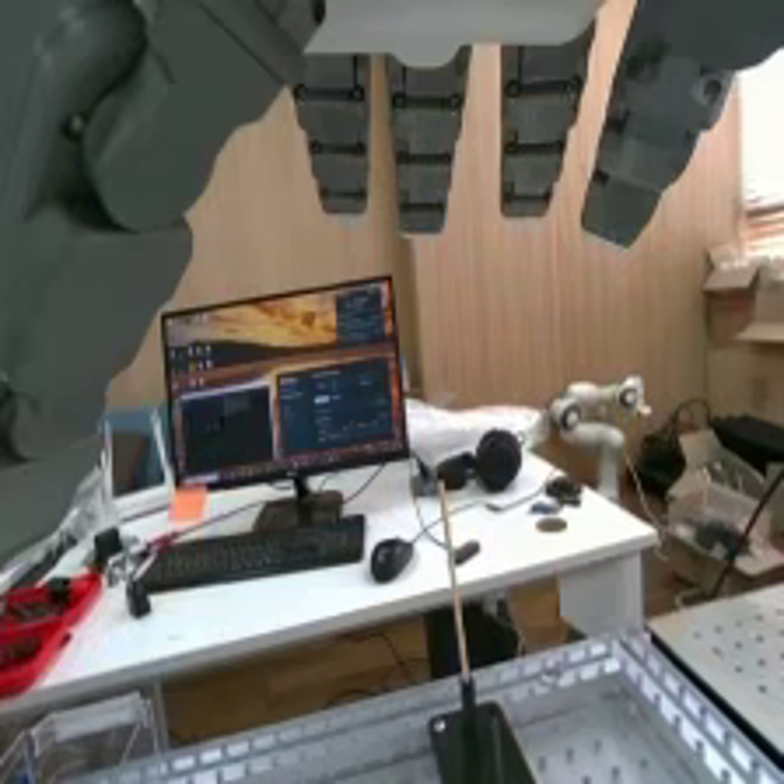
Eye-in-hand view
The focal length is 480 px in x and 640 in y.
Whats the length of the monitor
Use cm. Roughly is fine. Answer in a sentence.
The actual length of the monitor is close to 53 cm.

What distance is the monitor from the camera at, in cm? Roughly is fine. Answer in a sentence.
The z-distance from the camera to the monitor is 110 cm.

